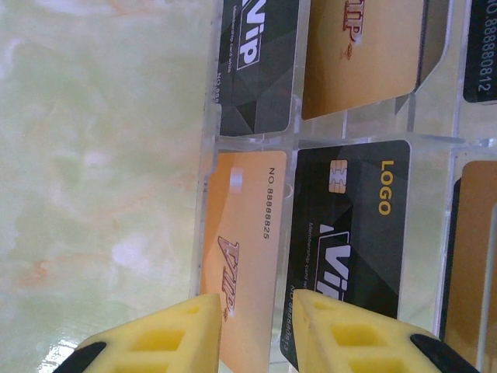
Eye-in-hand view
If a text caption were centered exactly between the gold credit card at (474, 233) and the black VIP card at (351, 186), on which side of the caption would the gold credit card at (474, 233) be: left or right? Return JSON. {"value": "right"}
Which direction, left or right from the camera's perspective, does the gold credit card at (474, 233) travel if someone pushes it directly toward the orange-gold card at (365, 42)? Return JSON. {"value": "left"}
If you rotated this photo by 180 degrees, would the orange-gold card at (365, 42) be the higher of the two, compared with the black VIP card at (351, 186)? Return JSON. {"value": "no"}
